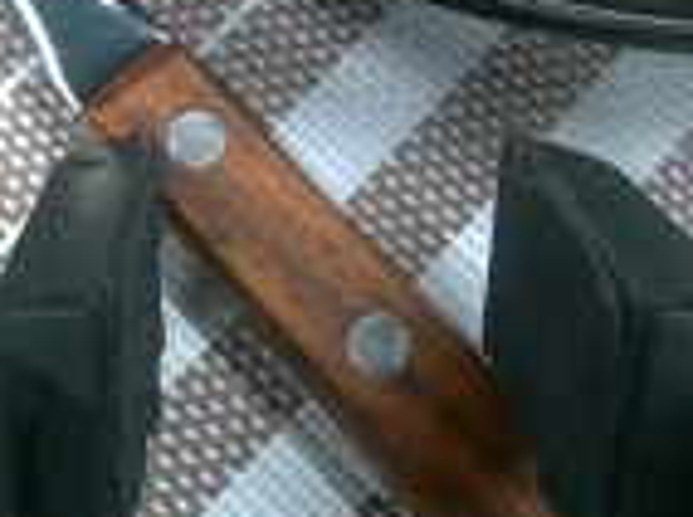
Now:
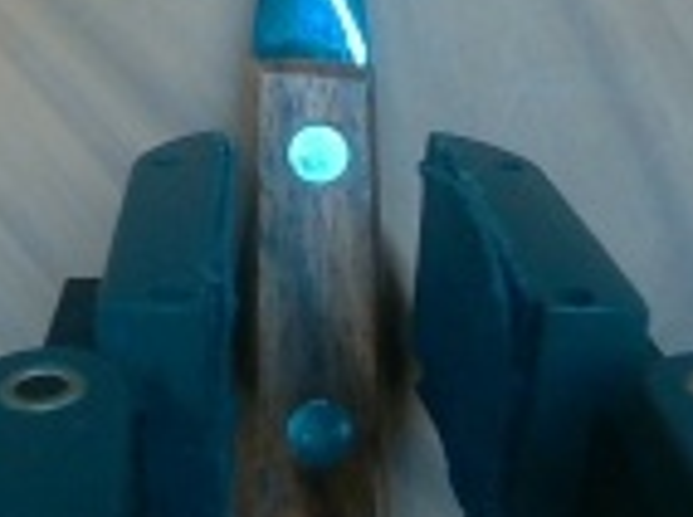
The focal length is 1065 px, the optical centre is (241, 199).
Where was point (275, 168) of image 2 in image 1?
moved
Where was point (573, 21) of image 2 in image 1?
out of view
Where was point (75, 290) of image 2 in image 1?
on the gripper
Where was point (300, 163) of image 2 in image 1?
moved
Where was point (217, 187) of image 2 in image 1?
on the gripper
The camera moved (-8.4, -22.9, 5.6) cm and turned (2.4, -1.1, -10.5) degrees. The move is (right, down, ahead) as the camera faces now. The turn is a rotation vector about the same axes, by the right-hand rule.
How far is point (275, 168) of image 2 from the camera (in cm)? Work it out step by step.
In image 1: it moved, so can't triangulate
Estimated depth ≈ 9.4 cm
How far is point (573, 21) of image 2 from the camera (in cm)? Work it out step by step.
In image 1: out of view, so can't triangulate
Estimated depth ≈ 12.1 cm
